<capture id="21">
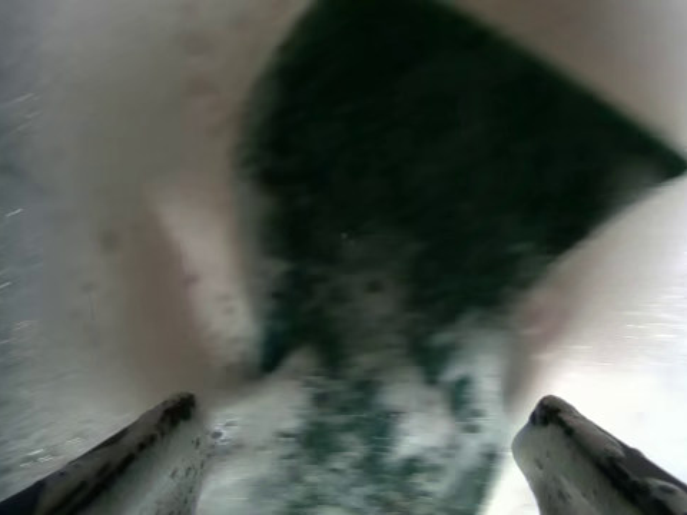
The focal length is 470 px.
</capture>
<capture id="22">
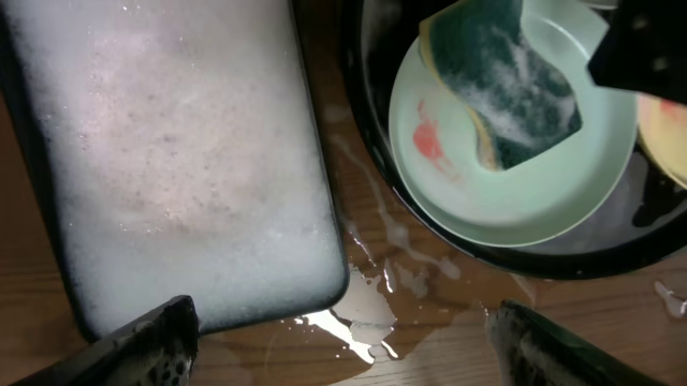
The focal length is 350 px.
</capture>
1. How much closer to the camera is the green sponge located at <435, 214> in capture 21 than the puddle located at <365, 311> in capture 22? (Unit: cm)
19.3 cm.
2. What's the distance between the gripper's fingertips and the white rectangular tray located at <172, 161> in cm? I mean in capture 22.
~20.2 cm.
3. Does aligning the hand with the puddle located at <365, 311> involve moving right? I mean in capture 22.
Yes.
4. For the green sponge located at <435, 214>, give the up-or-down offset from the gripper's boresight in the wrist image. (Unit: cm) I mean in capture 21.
Up 4.0 cm.
